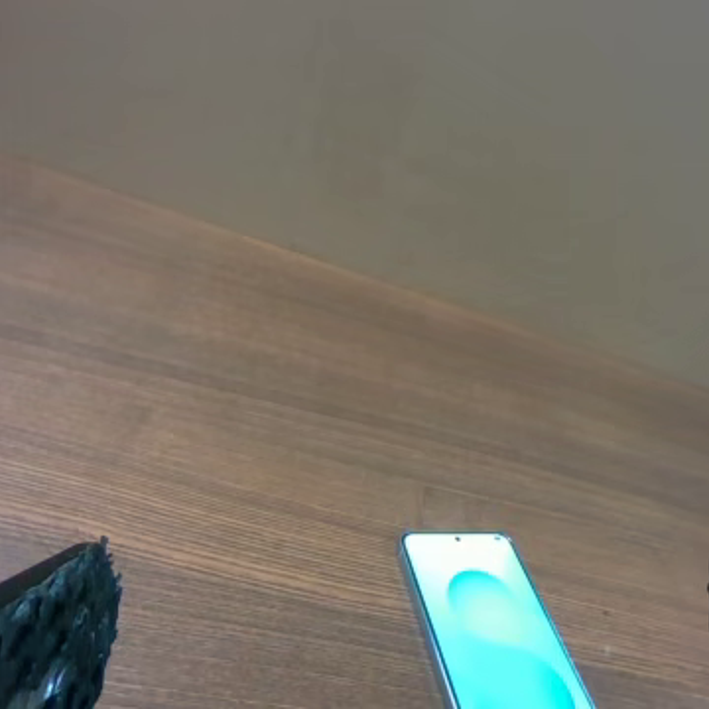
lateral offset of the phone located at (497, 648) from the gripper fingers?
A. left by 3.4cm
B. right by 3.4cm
B.
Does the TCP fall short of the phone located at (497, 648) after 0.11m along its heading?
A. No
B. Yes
B.
